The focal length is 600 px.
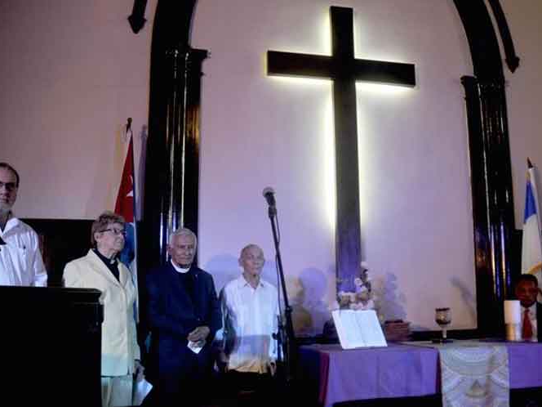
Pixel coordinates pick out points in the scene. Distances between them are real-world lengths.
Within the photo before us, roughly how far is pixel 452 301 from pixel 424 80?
2053 millimetres

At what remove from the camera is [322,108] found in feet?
17.4

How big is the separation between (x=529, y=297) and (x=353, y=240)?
4.85 feet

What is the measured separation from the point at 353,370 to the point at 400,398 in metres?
0.54

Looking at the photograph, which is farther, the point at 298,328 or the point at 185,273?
the point at 298,328

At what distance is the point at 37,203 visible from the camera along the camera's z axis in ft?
15.0

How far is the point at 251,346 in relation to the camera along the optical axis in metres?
3.95

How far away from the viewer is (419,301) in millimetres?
5224

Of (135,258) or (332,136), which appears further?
(332,136)

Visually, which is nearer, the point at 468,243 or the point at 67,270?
the point at 67,270

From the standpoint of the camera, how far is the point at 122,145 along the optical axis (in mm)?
4740

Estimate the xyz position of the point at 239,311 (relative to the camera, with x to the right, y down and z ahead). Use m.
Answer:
(-0.21, 0.72, 4.00)

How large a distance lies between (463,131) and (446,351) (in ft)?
9.06

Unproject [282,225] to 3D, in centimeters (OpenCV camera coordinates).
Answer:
(10, 18, 503)

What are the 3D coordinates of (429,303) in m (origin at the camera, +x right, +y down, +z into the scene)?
(1.40, 0.88, 5.25)

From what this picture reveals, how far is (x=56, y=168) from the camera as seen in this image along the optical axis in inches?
183

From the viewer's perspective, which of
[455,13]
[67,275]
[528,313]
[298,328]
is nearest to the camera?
[67,275]

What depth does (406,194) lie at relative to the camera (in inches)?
210

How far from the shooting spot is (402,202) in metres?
5.30

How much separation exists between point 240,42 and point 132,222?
6.13 ft

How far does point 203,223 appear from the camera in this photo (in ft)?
15.9

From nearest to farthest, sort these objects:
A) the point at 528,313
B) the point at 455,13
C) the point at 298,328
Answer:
the point at 528,313, the point at 298,328, the point at 455,13

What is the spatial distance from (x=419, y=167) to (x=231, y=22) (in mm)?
2098
